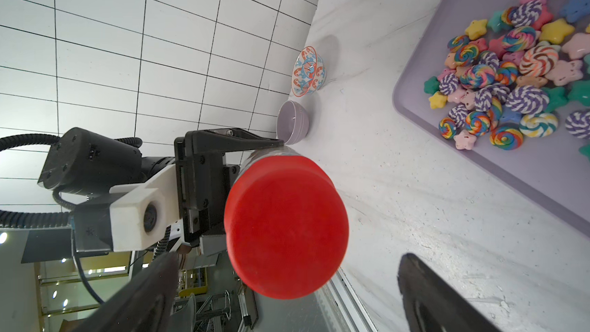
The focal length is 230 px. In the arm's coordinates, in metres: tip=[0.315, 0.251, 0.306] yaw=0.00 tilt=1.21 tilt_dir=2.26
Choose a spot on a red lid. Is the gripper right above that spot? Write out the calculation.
Red lid: at (286, 222)
Spot straight below the gripper: (532, 242)
Gap right in the image ≈ -0.012 m
Gap up in the image ≈ 0.016 m
Image right, in the arm's axes = (cos(yaw), sin(yaw)) = (cos(0.00), sin(0.00)) = (1.000, 0.000)
Image up, in the arm's axes = (-sin(yaw), cos(yaw)) = (0.000, 1.000)
Move = gap right × image right + gap up × image up = -0.012 × (1.000, 0.000) + 0.016 × (0.000, 1.000) = (-0.012, 0.016) m
New position = tip + move = (0.315, 0.251) + (-0.012, 0.016) = (0.303, 0.267) m
Distance to move = √((-0.012)² + 0.016²) = 0.02000 m
Lined up (within 0.02 m)? 0.02000 ≥ 0.02, so no
